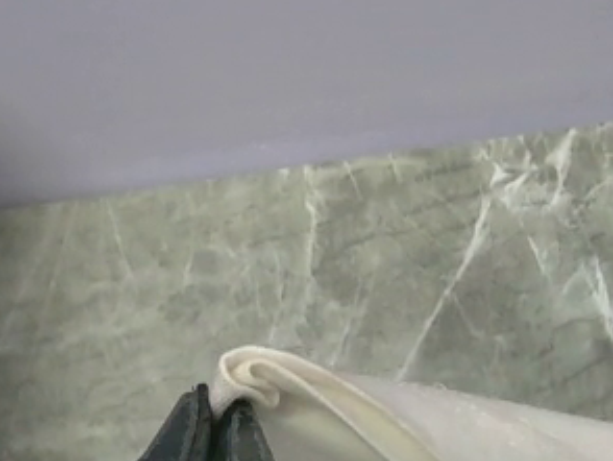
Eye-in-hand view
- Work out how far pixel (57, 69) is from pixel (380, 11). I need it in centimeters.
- 11.4 cm.
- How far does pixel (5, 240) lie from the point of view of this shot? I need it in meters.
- 0.336 m.
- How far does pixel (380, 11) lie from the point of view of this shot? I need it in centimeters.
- 28.3 cm.
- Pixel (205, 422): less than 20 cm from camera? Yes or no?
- Yes.
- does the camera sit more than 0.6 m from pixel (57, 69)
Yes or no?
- No.
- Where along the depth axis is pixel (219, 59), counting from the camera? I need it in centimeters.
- 29.5 cm.
